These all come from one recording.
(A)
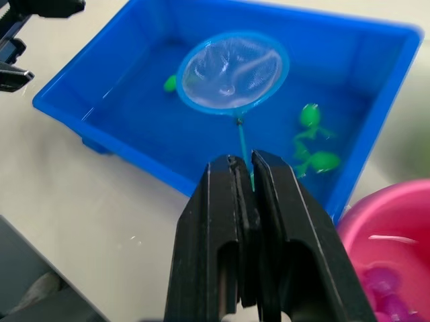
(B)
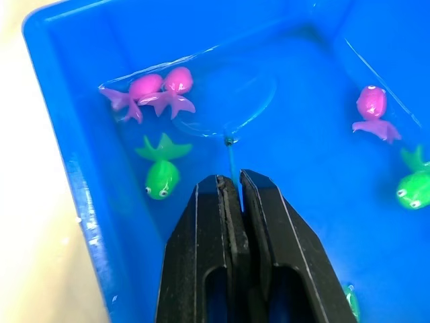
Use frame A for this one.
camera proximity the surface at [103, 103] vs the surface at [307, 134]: the surface at [307, 134]
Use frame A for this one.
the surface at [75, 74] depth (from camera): 30.5 centimeters
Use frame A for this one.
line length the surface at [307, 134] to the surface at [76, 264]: 26.2 centimeters
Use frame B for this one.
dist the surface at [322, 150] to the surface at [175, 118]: 10.2 centimeters
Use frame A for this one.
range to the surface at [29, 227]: 30.4 centimeters
